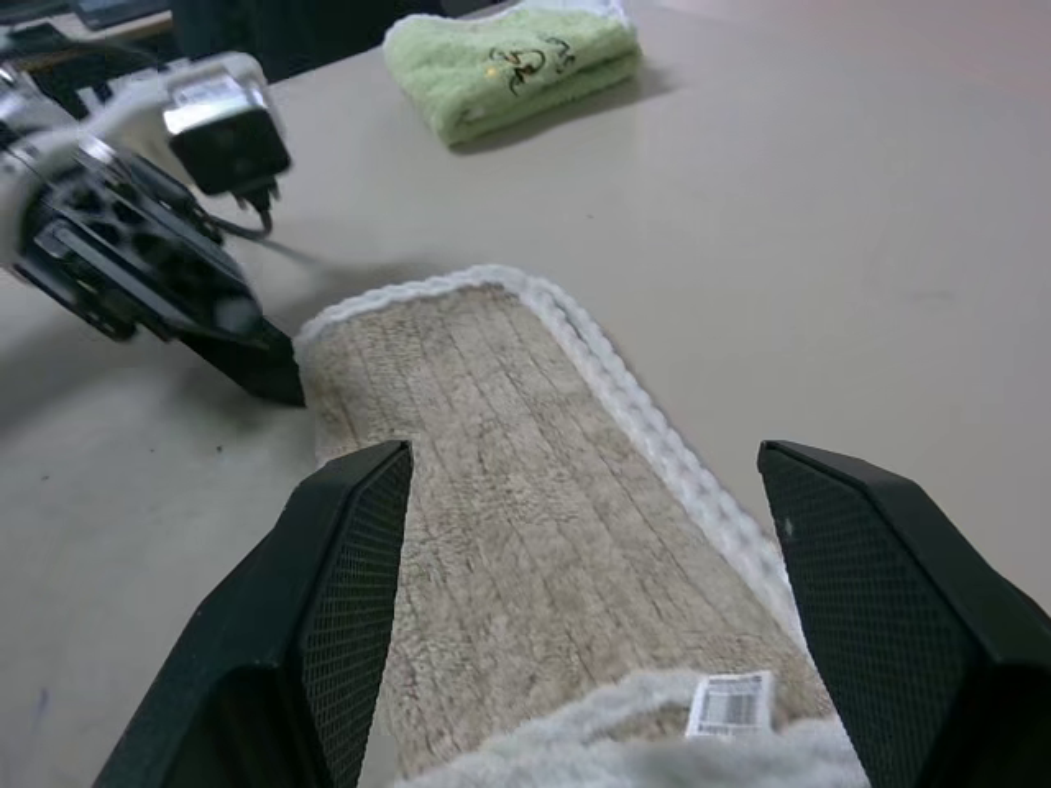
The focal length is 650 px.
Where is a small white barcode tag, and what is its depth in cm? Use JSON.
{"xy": [729, 701], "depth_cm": 15.0}
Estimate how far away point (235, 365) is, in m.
0.254
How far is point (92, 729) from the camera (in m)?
0.182
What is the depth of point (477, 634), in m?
0.180
